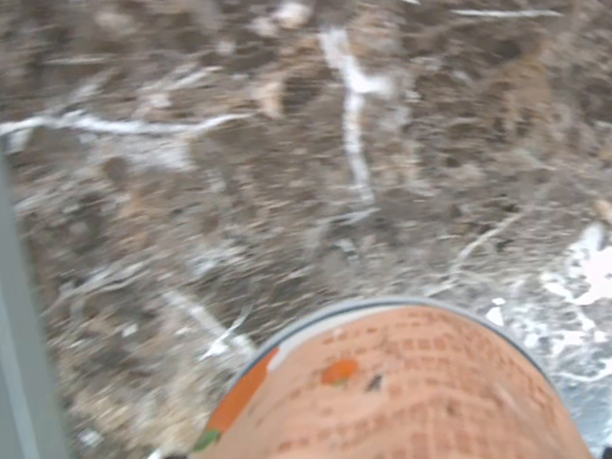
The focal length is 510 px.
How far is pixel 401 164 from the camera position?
0.676 ft

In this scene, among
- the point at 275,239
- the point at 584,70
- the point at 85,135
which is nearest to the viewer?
the point at 584,70

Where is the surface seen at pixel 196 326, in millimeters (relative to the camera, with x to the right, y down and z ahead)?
(-47, 40, 253)

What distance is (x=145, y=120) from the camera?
25.3 centimetres

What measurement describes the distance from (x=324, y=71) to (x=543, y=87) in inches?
3.56

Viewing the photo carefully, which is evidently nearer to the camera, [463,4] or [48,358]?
[463,4]

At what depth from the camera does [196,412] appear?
0.26 metres

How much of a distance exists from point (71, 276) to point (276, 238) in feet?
0.36

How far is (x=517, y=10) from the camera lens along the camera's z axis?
0.18 metres

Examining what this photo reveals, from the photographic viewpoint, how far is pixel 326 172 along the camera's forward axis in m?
0.22

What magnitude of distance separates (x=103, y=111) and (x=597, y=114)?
0.22m

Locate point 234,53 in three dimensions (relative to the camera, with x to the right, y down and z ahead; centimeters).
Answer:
(-2.9, -7.4, 23.1)

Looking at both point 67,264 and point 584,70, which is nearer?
point 584,70

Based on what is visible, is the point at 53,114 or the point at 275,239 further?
the point at 53,114

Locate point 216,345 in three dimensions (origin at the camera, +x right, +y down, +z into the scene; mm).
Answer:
(-37, 48, 249)

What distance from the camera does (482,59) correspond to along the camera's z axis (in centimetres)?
18.8

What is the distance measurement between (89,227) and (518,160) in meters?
0.20

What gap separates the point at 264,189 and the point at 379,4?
8.9cm

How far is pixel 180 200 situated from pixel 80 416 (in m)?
0.12

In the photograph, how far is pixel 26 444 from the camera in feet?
0.89

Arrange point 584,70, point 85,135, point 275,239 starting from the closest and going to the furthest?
point 584,70 → point 275,239 → point 85,135

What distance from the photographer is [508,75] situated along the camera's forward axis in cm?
18.5

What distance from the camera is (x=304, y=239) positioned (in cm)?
22.7
